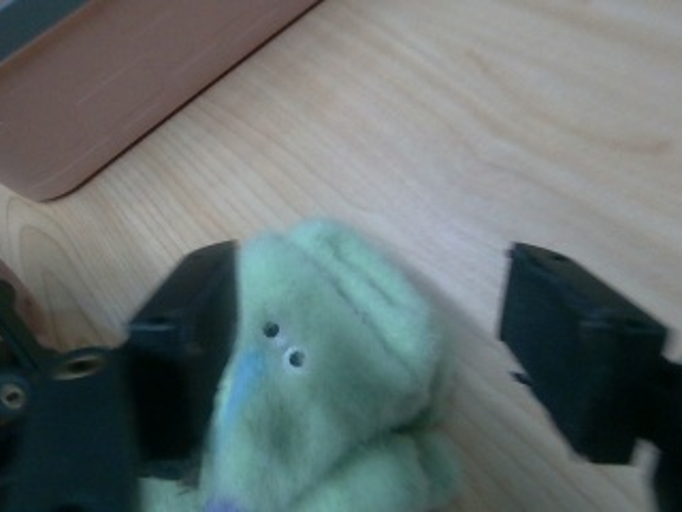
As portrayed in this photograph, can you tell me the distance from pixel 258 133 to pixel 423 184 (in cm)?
9.1

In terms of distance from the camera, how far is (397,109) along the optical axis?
0.220m

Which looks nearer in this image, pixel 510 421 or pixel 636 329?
pixel 636 329

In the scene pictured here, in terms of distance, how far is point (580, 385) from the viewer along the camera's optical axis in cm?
7.3

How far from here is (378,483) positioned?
121 millimetres

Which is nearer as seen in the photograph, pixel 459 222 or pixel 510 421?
pixel 510 421

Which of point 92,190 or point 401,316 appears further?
point 92,190

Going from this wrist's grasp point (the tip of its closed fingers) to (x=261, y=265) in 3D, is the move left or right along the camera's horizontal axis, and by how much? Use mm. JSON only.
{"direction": "left", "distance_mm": 29}

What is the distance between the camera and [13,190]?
0.233 metres

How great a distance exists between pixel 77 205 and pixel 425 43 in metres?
0.200

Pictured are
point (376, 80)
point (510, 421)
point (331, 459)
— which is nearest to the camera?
point (331, 459)

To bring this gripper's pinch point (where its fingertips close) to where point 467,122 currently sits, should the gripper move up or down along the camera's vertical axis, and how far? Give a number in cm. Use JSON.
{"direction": "up", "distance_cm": 6.5}

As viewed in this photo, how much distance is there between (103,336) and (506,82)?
0.696 feet

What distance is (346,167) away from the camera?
0.690 feet

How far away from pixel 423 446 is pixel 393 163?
11.8 cm

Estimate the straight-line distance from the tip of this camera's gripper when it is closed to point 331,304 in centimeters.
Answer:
2.6

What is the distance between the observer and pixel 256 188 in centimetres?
21.7

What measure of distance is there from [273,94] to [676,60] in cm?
18.3

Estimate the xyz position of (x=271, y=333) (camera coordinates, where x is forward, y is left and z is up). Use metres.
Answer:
(0.132, 0.020, -0.022)

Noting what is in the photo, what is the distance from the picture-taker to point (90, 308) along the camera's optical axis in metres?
0.206

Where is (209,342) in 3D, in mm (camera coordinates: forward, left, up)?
(78, 22, -15)

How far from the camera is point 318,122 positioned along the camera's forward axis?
0.747 ft

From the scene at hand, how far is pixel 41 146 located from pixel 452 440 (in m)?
0.222

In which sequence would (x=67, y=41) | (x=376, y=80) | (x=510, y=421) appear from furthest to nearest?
(x=376, y=80)
(x=67, y=41)
(x=510, y=421)

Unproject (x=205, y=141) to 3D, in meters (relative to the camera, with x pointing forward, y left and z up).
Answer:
(0.240, 0.071, 0.060)

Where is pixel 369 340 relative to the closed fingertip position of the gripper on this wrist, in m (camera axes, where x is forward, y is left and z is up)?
(0.024, -0.003, -0.018)

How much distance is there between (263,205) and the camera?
21.1cm
